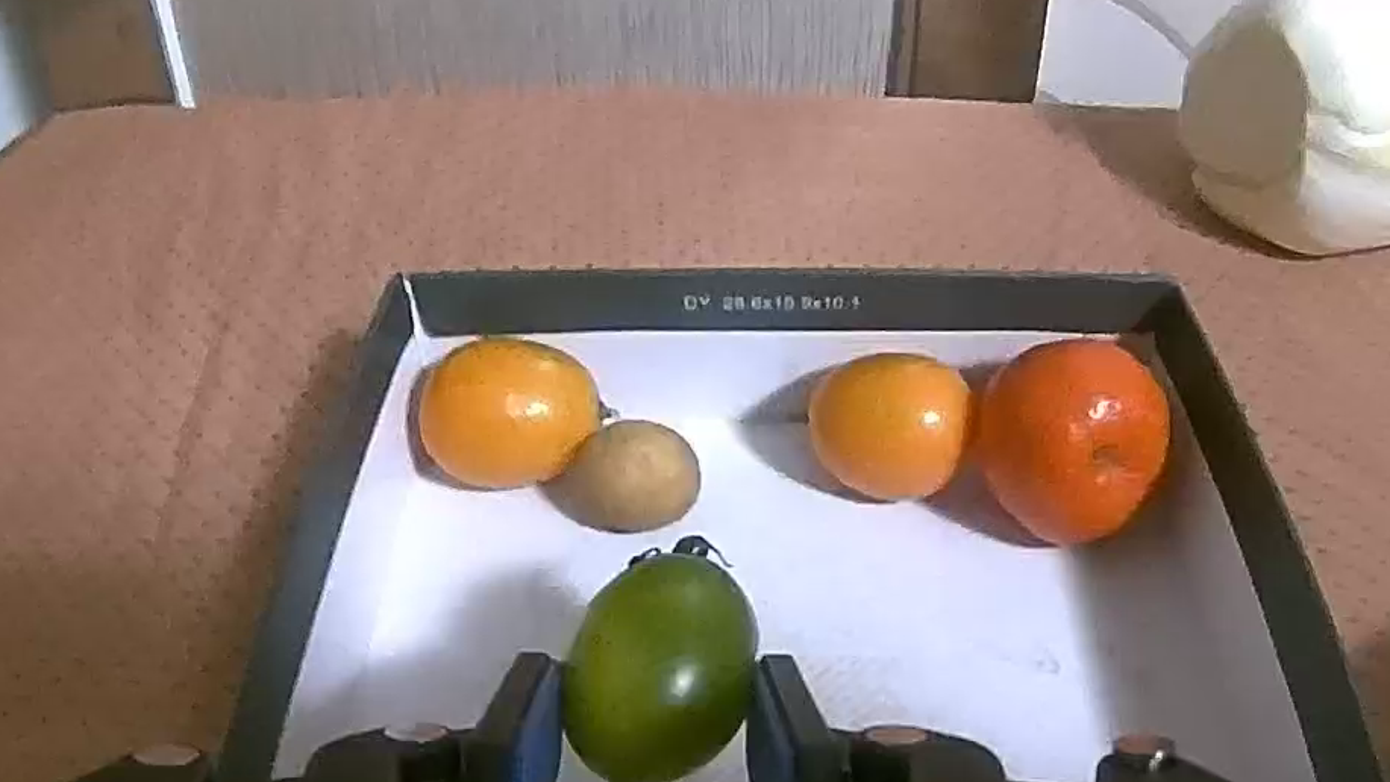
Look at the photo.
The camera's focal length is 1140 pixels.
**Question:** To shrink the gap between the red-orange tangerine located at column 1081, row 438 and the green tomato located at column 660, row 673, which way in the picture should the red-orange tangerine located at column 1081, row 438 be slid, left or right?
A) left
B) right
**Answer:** A

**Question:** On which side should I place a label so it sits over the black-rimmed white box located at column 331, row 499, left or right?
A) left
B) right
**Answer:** A

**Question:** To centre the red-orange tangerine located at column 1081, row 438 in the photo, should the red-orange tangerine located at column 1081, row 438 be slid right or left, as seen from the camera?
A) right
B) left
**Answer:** B

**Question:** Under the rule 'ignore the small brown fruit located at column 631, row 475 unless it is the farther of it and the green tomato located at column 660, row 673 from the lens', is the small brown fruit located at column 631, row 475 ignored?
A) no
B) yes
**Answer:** A

